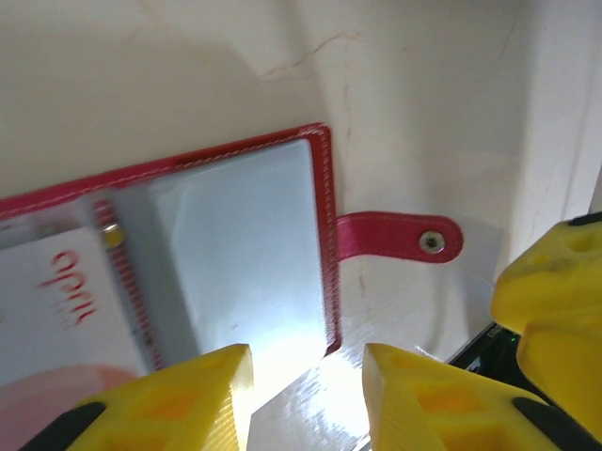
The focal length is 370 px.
(1) What's the camera depth reading for pixel (63,19)? Tell me briefly.
Solution: Relative to the camera, pixel (63,19) sits at a depth of 7.9 cm.
(2) Please give distance of pixel (422,338) from pixel (493,42). Tell me briefly.
Solution: From pixel (422,338) to pixel (493,42) it is 18.3 cm.
(3) Verify: pixel (422,338) has smaller depth from the camera than pixel (208,289).
Solution: no
